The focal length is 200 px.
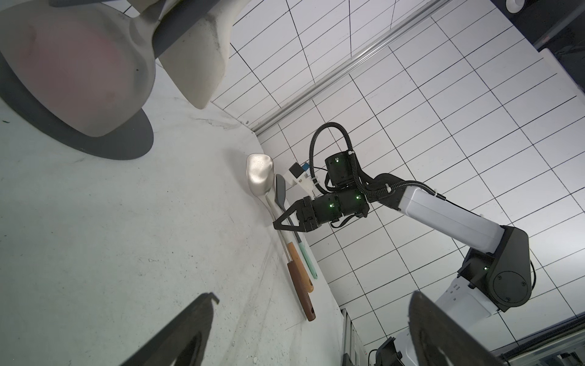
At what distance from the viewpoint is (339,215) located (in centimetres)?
43.9

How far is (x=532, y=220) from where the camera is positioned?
1.946 ft

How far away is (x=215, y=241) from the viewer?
30.9cm

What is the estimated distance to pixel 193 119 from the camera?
1.404 feet

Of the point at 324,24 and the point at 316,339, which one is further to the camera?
the point at 324,24

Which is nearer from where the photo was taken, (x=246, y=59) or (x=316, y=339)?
(x=316, y=339)

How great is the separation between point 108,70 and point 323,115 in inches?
26.69

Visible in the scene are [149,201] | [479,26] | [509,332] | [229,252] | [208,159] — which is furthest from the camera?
[479,26]

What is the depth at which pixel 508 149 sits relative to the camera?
62.5 centimetres

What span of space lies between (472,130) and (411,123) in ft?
0.586

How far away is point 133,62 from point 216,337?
0.913 ft

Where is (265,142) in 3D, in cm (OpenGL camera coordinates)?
(-15.3, 16.0, -84.7)

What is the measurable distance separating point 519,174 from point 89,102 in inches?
37.12

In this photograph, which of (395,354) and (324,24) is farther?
(324,24)

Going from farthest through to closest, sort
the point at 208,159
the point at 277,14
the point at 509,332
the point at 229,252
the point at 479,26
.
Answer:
the point at 479,26
the point at 509,332
the point at 277,14
the point at 208,159
the point at 229,252

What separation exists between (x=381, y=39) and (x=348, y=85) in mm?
180

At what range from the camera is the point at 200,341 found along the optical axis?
0.083 m

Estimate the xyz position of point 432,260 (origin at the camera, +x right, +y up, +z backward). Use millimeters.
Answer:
(409, -226, -647)

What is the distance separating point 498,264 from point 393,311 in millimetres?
402

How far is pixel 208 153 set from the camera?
0.413 metres

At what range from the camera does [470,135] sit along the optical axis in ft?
2.150

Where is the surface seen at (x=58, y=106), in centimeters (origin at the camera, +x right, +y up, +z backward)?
(-21.7, 6.4, -18.2)

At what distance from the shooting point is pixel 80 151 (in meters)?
0.200
